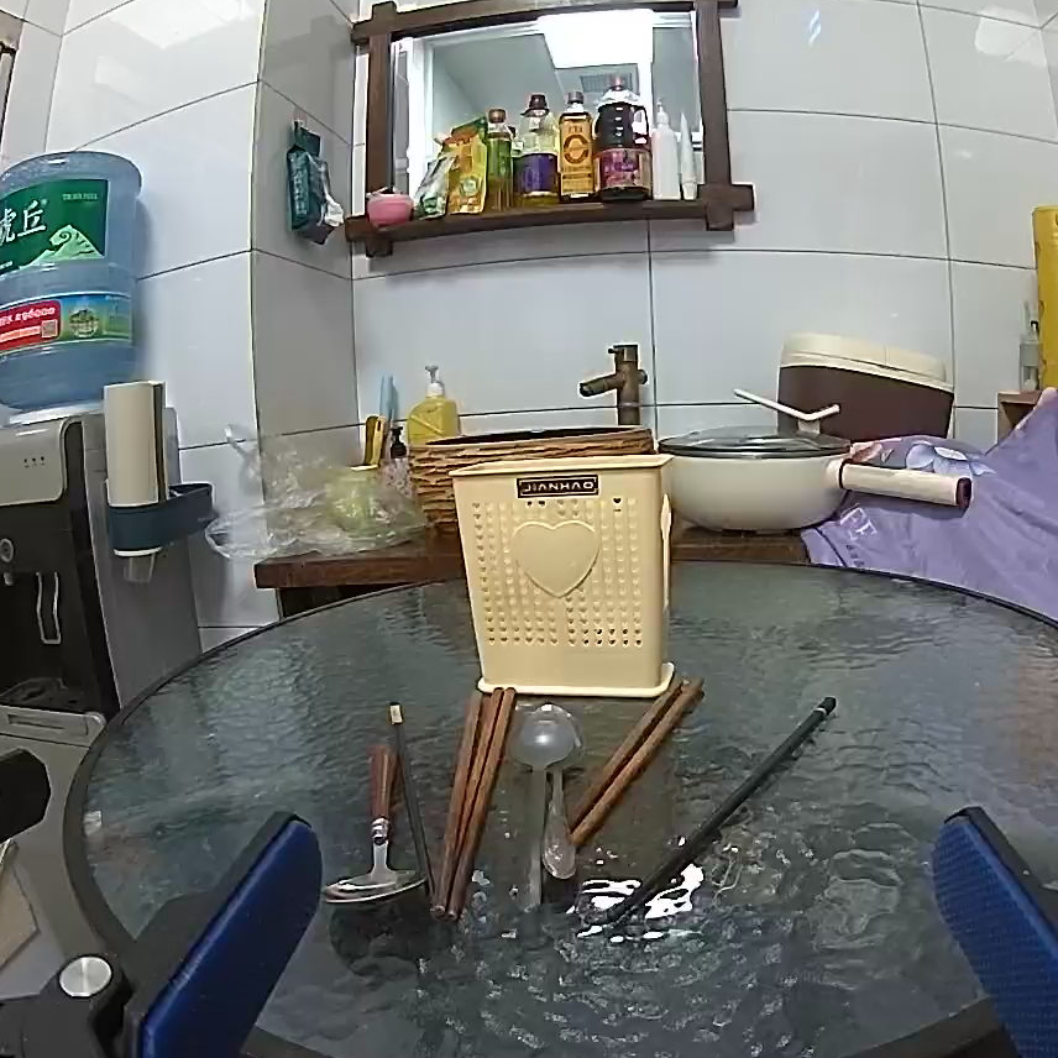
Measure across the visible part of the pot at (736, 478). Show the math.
Physical size ≈ 12.3 cm
Opposite edges: (815, 434), (815, 523)
Apparent size = 523 - 434 = 89 px
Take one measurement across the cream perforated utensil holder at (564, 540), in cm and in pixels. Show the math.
Physical size ≈ 13.5 cm
Opposite edges: (468, 583), (667, 574)
Apparent size = √((667 - 468)² + (583 - 574)²) = 199 px
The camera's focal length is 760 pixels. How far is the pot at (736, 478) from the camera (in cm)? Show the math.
Depth = focal length · physical size / apparent size = 760 · 12.3 / 89 = 105.0 cm
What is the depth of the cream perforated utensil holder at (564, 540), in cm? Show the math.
Depth = focal length · physical size / apparent size = 760 · 13.5 / 199 = 51.6 cm
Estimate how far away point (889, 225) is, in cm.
130.0
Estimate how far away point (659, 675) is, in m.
0.513
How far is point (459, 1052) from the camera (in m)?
0.215
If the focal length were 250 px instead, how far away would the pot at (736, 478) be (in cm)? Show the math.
Depth = focal length · physical size / apparent size = 250 · 12.3 / 89 = 34.6 cm
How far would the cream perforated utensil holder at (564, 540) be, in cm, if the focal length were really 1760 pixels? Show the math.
Depth = focal length · physical size / apparent size = 1760 · 13.5 / 199 = 119.4 cm
